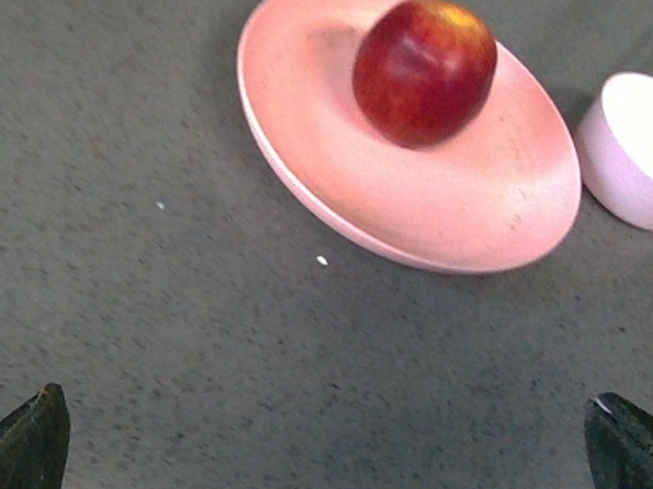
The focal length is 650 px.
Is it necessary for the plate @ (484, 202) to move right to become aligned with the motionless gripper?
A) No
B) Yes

A

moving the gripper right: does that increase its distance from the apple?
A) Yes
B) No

B

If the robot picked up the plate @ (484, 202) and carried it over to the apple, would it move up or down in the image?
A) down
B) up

B

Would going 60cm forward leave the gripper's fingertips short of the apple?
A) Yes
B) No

B

